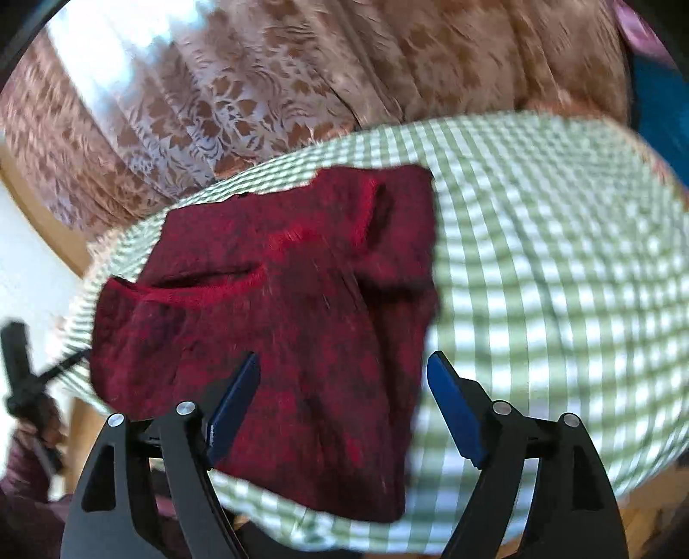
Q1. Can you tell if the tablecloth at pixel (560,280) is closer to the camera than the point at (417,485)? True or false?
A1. false

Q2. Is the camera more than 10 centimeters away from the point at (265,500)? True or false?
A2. true

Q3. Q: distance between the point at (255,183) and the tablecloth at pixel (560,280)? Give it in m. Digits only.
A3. 0.499

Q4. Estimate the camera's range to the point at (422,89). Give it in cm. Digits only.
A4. 37.6

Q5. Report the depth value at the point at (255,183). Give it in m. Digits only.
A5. 0.465

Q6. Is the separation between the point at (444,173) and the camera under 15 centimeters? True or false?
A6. false

